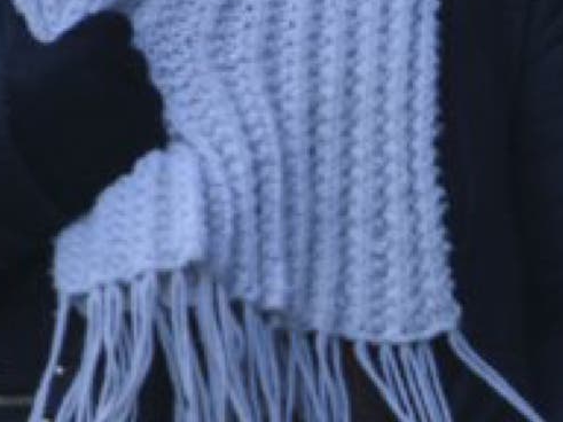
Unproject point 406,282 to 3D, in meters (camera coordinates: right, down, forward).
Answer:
(0.09, 0.05, 5.92)

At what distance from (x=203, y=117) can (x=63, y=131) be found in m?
0.15

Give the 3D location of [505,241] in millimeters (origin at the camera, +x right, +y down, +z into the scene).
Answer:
(168, 23, 6035)

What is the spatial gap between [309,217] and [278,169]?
6 cm

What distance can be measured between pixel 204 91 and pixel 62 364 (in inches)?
9.4

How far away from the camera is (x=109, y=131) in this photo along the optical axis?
580 centimetres

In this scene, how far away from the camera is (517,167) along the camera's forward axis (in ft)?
19.9

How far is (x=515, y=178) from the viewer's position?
6.07 meters

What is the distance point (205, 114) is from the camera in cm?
587

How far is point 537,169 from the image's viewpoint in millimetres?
6046

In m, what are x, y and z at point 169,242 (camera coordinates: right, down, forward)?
(-0.08, 0.02, 5.73)

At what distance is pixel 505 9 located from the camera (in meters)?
6.07

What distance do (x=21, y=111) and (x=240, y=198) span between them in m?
0.19

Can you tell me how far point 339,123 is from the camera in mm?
5942

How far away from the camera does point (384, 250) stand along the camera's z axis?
5963mm

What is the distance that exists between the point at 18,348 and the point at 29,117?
0.21 m

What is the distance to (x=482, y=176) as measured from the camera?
19.7 ft

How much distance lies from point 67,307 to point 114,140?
13 centimetres
